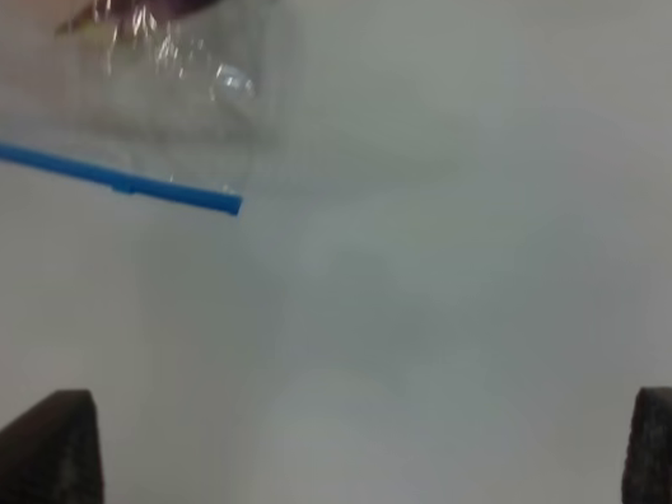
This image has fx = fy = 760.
is the point at (200, 363) behind the point at (654, 262) depth-wise
Answer:
yes
is the point at (211, 120) behind the point at (323, 463) depth-wise
Answer:
yes
For this image, determine the depth of the point at (335, 110). Measure in inches.
Answer:
17.1 inches
